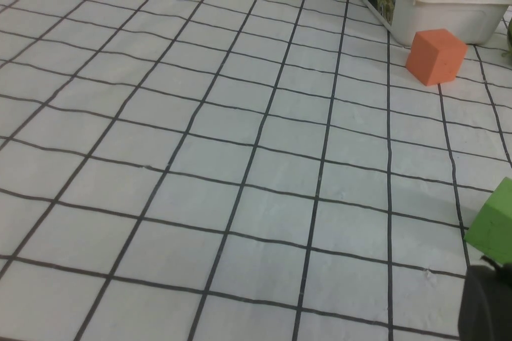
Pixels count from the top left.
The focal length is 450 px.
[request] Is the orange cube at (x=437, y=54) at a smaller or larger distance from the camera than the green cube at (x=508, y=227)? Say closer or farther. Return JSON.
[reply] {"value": "farther"}
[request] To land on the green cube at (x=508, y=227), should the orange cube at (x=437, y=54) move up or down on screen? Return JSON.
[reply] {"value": "down"}
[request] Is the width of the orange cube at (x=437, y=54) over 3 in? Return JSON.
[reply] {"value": false}
